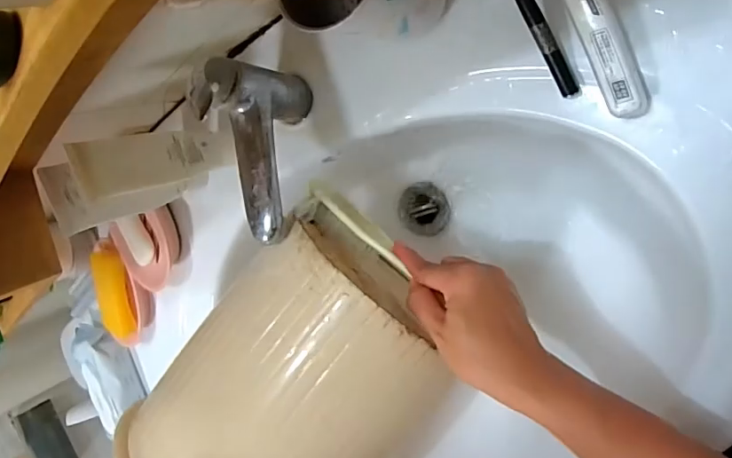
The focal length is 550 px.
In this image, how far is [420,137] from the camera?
57.6 centimetres

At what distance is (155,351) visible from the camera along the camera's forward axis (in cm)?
72.0

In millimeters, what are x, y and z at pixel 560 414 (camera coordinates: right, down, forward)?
(125, 119, 321)

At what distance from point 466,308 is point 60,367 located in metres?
1.523

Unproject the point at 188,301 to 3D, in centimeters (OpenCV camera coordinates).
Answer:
(-22.7, 8.4, 66.4)

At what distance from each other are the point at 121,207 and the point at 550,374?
412 mm

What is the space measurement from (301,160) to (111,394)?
0.492 m

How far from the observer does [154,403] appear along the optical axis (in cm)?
46.7

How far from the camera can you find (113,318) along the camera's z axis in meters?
0.671

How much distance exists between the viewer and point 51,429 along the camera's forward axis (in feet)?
4.612

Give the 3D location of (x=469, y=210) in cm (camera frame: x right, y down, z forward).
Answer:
(10.8, -2.0, 56.5)

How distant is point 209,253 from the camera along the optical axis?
627mm

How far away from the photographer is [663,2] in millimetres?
314

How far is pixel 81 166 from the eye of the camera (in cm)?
39.8

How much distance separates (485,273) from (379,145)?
10.92 inches

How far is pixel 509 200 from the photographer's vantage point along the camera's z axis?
529mm
